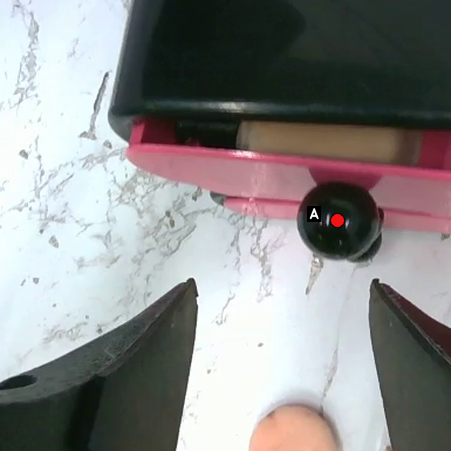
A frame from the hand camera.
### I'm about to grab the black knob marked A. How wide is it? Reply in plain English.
A gripper closing on the black knob marked A needs an opening of about 1.2 in.

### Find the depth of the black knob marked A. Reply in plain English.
The z-distance from the camera to the black knob marked A is 6.4 in.

